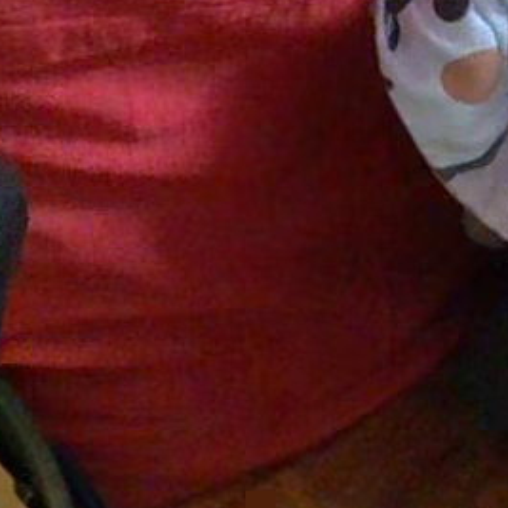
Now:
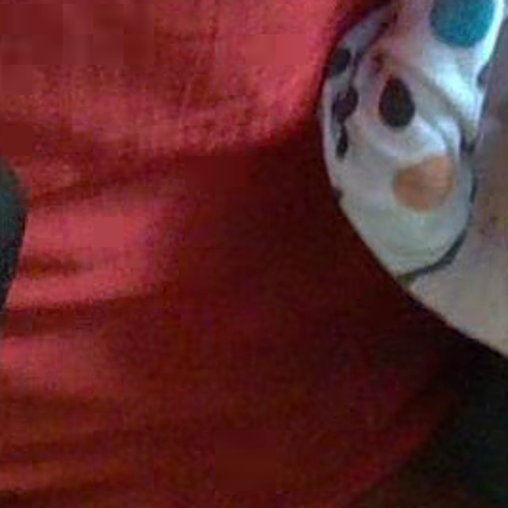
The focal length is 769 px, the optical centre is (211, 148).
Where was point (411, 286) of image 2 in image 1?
[450, 181]
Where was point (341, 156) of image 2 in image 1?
[392, 47]
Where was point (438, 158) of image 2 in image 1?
[489, 52]
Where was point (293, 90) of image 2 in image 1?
out of view
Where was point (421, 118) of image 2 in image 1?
[475, 11]
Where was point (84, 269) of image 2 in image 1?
[143, 138]
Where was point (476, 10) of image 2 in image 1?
out of view
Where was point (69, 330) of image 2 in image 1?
[124, 202]
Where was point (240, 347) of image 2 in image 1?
[278, 243]
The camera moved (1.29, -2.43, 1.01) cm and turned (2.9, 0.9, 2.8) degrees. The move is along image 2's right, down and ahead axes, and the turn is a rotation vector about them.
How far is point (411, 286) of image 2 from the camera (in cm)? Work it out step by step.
Match in image 1: (450, 181)
Lens distortion: small
With the camera's turn undone = (450, 181) rotated by (-2.9, -0.9, -2.8) degrees = (440, 208)
Parallax in y = 208 − 286 = -78 px
Pixels from centre = 208 − 148 = 60 px
Depth = (focal length × move down − pixels from centre × move ahead) / parallax = (769 × (-2.43) − 60 × 1.01) / (-78) = (-1868.67 − 60.6) / (-78) = -1929.27 / (-78) = 24.7 cm
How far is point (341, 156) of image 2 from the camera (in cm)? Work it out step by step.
Match in image 1: (392, 47)
Lens distortion: small
With the camera's turn undone = (392, 47) rotated by (-2.9, -0.9, -2.8) degrees = (374, 78)
Parallax in y = 78 − 156 = -78 px
Pixels from centre = 78 − 148 = -70 px
Depth = (focal length × move down − pixels from centre × move ahead) / parallax = (769 × (-2.43) − (-70) × 1.01) / (-78) = (-1868.67 − (-70.7)) / (-78) = -1797.97 / (-78) = 23.1 cm
